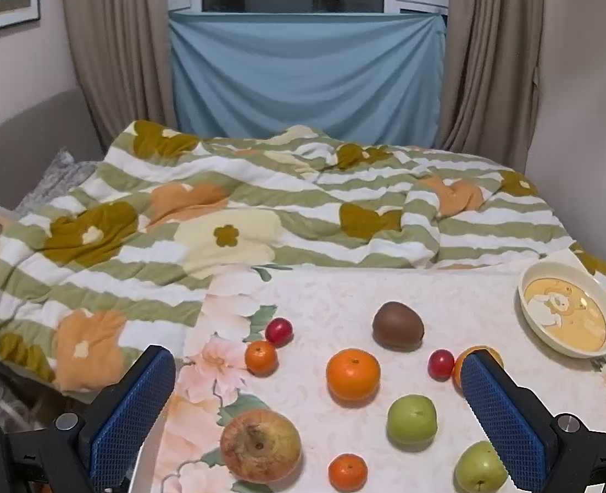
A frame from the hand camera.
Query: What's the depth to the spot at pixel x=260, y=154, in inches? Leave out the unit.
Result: 43.2
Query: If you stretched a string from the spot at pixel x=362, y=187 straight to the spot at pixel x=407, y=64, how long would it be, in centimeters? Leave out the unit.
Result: 78.9
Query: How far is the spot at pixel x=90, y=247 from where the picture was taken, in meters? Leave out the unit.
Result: 0.850
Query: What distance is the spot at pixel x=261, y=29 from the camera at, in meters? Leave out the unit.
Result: 1.327
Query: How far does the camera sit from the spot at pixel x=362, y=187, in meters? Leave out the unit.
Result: 1.109
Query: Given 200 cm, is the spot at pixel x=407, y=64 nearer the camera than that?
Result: yes
